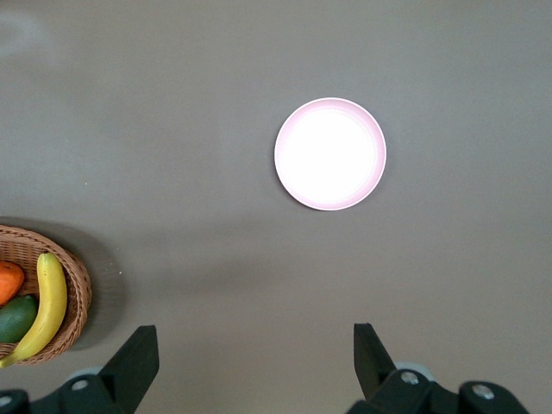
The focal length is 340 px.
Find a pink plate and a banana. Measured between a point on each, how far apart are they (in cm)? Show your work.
Pink plate: pixel (330, 153), depth ~ 59.9 cm
Banana: pixel (53, 286), depth ~ 58.1 cm
Offset in the image plane ~ 54.5 cm
Depth offset = 59.9 - 58.1 = 1.8 cm
Distance = sqrt(offset in the image plane**2 + depth offset**2) = sqrt(54.5**2 + 1.8**2) = 54.5 cm
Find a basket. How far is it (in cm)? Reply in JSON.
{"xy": [21, 246], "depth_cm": 61.2}
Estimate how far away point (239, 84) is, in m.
0.596
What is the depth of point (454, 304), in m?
0.640
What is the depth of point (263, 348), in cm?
65.0
